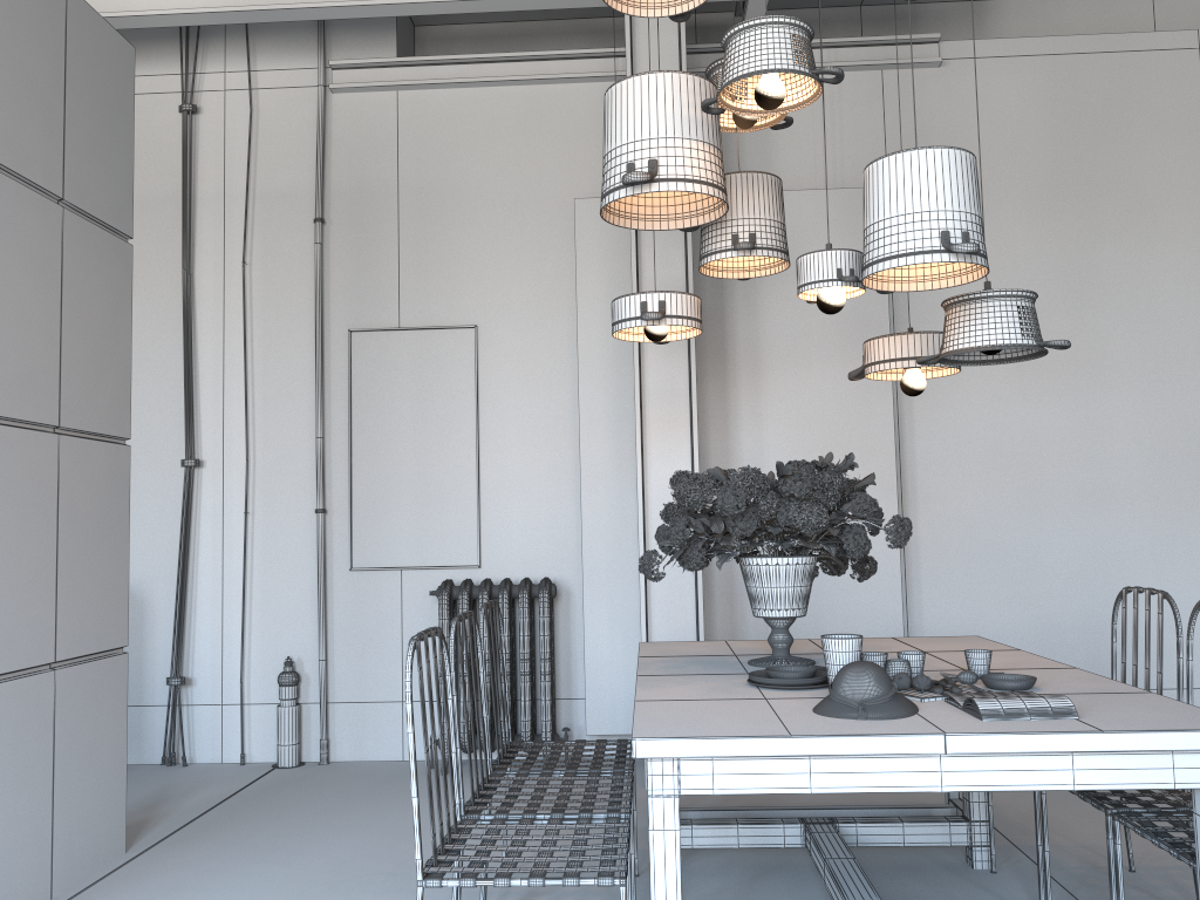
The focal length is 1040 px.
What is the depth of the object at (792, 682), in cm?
274.3
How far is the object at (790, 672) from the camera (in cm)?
276.8
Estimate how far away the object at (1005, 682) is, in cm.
259.3
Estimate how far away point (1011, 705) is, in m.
2.275
